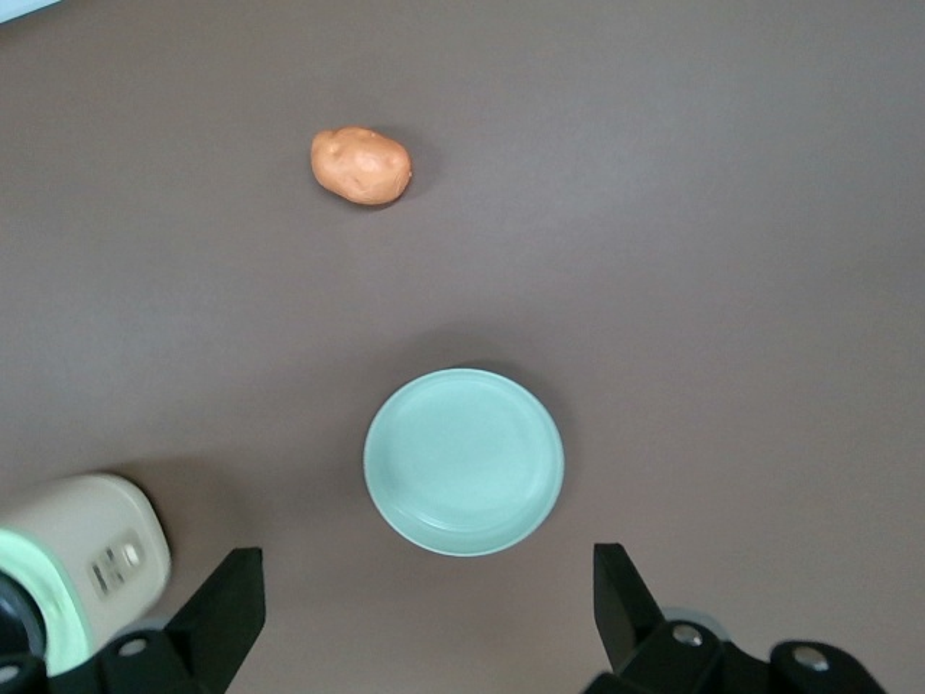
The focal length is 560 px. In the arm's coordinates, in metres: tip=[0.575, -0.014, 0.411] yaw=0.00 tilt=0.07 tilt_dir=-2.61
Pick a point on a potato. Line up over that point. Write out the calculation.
Potato: pixel (362, 165)
Spot straight below the gripper: (485, 333)
Gap right in the image: about -0.104 m
Gap up in the image: about 0.159 m
Image right, in the arm's axes = (cos(yaw), sin(yaw)) = (cos(0.00), sin(0.00)) = (1.000, 0.000)
Image up, in the arm's axes = (-sin(yaw), cos(yaw)) = (0.000, 1.000)
Move = gap right * image right + gap up * image up = -0.104 * (1.000, 0.000) + 0.159 * (0.000, 1.000) = (-0.104, 0.159) m
Goal = tip + move = (0.575, -0.014) + (-0.104, 0.159) = (0.471, 0.145) m
Length of the move = sqrt((-0.104)^2 + 0.159^2) = 0.190 m
Already lined up (within 0.02 m)? 0.190 >= 0.02, so no
